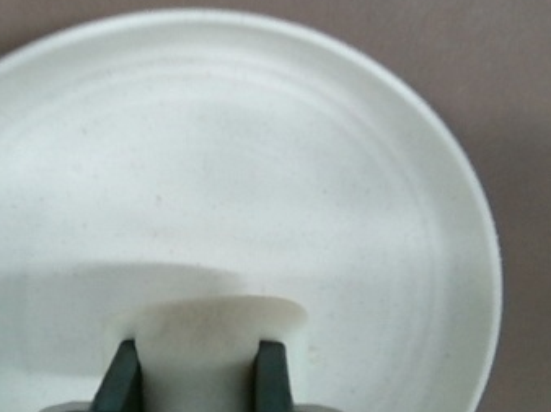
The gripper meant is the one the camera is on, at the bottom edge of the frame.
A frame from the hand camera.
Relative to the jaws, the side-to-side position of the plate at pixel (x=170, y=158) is 0.01 m left.
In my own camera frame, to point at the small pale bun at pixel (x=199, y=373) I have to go up.
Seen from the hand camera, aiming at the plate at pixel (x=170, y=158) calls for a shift up.
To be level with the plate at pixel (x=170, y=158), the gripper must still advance 0.03 m.
